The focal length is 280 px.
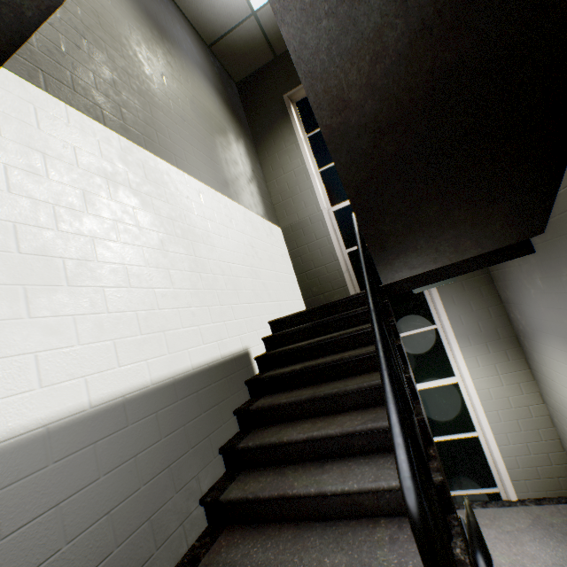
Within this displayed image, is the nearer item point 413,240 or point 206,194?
point 413,240

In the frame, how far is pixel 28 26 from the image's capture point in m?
1.37

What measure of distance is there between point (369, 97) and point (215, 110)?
3.73 meters

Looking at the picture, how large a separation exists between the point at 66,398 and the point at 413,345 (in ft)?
15.9

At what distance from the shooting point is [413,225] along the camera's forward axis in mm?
2451

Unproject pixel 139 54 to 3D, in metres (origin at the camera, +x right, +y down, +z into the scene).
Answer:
(-1.53, -2.44, 3.02)

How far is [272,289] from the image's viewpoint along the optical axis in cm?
423

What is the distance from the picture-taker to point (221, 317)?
9.20 feet

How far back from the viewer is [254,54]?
5.61 m

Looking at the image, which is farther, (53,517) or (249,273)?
(249,273)

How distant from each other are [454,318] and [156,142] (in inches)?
187

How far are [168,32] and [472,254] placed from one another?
4.80 metres

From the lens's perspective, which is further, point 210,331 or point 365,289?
point 210,331

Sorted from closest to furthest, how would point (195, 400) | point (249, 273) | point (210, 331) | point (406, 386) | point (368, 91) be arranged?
point (368, 91)
point (406, 386)
point (195, 400)
point (210, 331)
point (249, 273)

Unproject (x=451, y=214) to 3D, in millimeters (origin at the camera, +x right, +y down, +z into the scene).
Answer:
(1411, -577, 2383)

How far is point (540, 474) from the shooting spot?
4.07 m

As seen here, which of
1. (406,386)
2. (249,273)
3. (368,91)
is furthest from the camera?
(249,273)

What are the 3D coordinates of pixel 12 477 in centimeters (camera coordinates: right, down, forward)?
(-108, 77, 113)

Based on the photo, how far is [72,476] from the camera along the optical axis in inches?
51.3

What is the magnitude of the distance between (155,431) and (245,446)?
0.68m

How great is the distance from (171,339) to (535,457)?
5333mm

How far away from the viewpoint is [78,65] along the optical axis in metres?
2.18

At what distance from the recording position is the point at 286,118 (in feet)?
18.7
